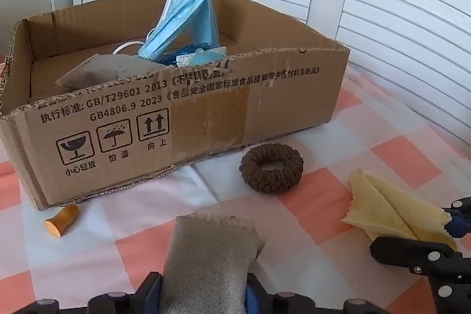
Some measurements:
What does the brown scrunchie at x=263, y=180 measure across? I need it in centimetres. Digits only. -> 4.4
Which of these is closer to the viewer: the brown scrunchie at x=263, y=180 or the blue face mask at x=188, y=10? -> brown scrunchie
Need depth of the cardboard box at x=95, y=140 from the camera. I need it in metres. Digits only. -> 0.180
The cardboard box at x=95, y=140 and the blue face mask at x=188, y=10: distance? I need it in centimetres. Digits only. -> 17.4
